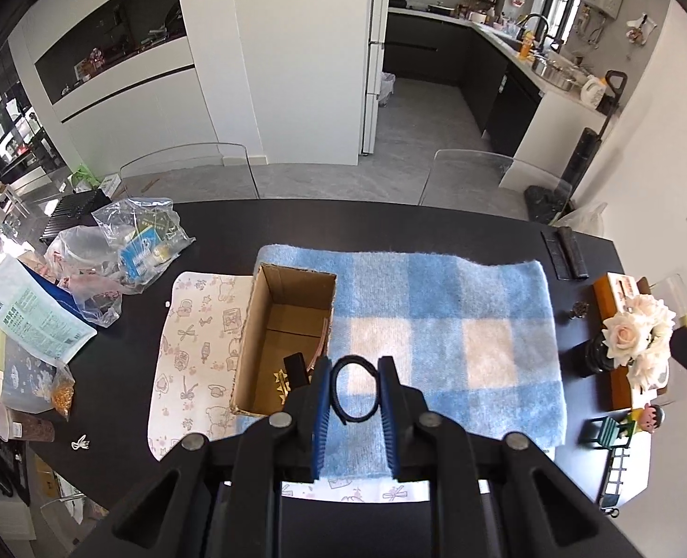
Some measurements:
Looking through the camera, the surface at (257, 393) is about 0.398 meters away.
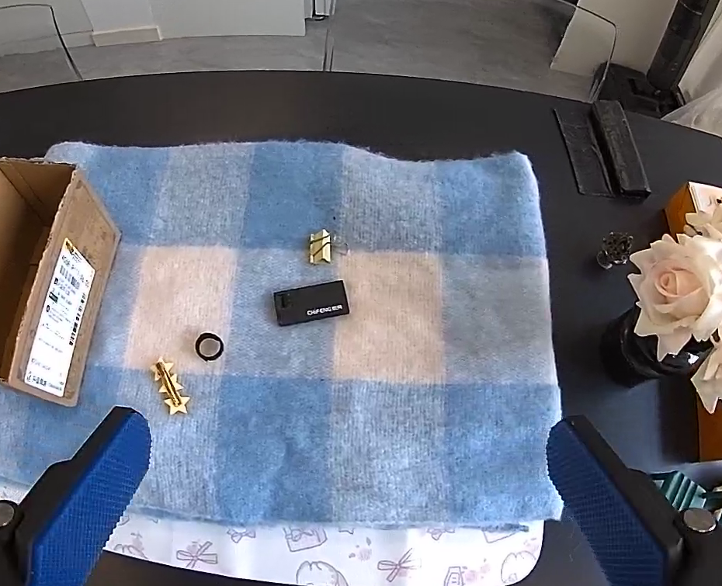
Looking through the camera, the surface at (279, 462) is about 0.394 meters away.
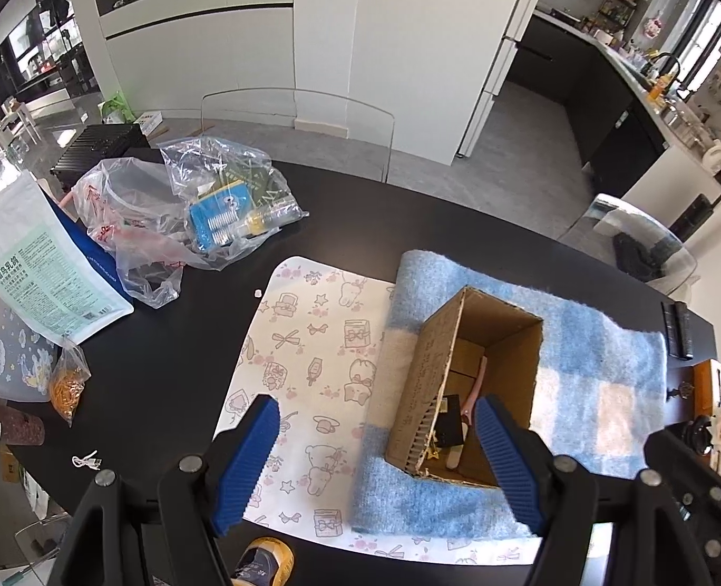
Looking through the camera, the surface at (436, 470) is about 0.336 meters away.
